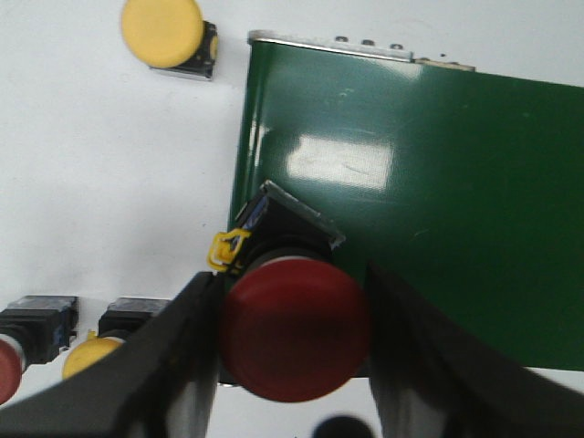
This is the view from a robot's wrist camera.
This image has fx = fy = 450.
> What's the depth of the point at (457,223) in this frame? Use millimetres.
233mm from the camera.
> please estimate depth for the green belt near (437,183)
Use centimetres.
I'd estimate 23.1cm.
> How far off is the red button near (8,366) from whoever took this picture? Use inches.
Somewhere near 8.9in.
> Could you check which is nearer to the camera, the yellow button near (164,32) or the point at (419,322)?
The point at (419,322), I think.
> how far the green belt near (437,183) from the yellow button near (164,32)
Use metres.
My estimate is 0.154m.
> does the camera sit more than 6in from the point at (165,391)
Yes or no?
No.
